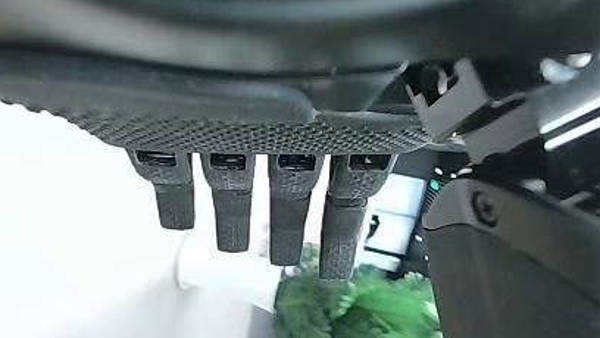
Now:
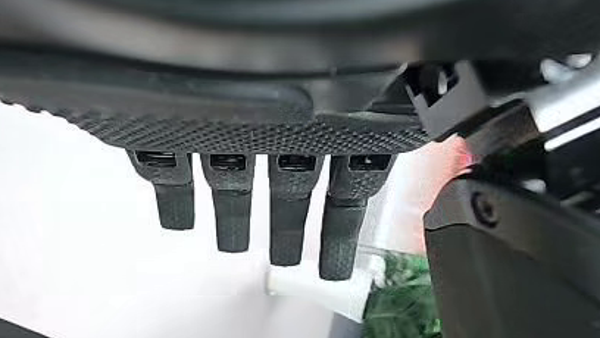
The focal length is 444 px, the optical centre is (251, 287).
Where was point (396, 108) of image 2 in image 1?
on the gripper
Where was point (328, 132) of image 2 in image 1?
on the gripper
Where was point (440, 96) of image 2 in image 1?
on the gripper
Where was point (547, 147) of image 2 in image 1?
on the gripper
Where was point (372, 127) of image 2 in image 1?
on the gripper
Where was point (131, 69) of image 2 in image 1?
on the gripper
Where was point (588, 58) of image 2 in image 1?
on the gripper
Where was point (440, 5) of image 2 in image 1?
on the gripper
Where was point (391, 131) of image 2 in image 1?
on the gripper
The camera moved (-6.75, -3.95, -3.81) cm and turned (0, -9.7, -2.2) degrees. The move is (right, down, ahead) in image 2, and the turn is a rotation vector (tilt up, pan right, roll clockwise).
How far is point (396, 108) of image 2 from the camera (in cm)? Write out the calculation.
Same point in image 1: it moves with the camera, so can't triangulate
Estimated depth ~ 7.4 cm
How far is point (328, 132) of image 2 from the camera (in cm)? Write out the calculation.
Same point in image 1: it moves with the camera, so can't triangulate
Estimated depth ~ 8.6 cm
